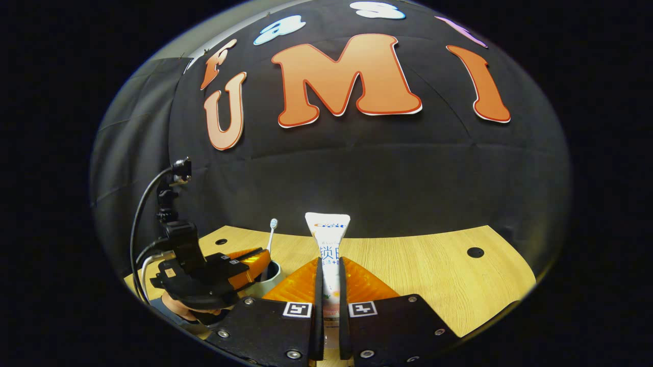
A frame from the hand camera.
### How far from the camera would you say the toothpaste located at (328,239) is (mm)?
149 mm

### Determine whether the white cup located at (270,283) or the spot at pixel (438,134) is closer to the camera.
The white cup located at (270,283)

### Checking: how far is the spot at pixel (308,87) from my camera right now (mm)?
342 mm

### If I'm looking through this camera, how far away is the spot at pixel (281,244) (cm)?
49.3 cm

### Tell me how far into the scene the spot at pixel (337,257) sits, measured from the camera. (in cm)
13.0 cm

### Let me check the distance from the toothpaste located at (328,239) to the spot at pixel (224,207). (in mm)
684 mm

